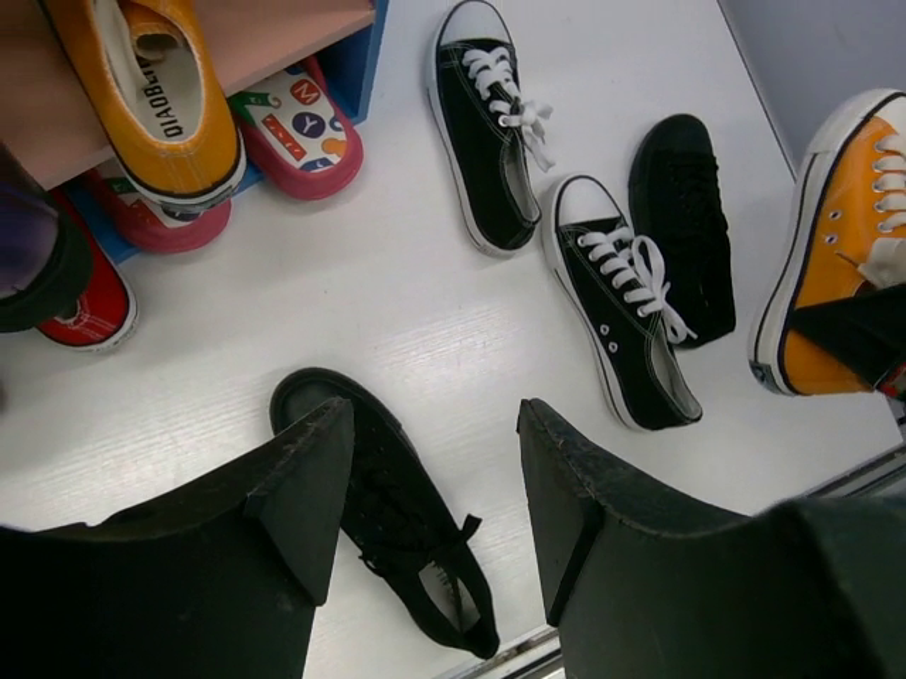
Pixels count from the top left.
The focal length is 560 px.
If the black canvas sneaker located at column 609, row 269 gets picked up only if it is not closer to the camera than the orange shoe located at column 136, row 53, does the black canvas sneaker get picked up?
yes

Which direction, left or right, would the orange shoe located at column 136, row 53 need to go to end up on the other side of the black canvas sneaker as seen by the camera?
right

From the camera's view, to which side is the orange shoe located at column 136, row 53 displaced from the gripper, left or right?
left

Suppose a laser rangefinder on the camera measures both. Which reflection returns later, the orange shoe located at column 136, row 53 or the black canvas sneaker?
the black canvas sneaker

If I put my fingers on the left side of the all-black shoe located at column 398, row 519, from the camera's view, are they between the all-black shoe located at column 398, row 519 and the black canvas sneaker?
no

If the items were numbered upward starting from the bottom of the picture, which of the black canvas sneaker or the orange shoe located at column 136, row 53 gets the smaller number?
the black canvas sneaker

